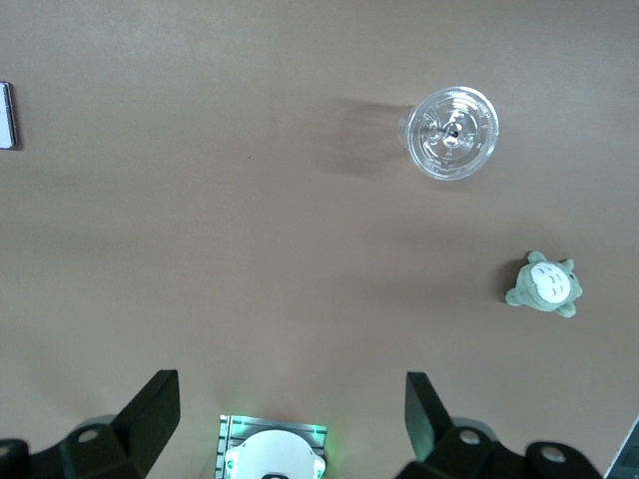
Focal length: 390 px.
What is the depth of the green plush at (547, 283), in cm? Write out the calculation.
Physical size ≈ 10.1 cm
Opposite edges: (517, 276), (582, 292)
Size in pixels = √((582 - 517)² + (292 - 276)²) = 67 px
Depth = focal length · physical size / size in pixels = 390 · 10.1 / 67 = 58.8 cm
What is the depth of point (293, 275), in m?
0.614
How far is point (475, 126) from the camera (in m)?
0.414
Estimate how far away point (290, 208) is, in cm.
57.9
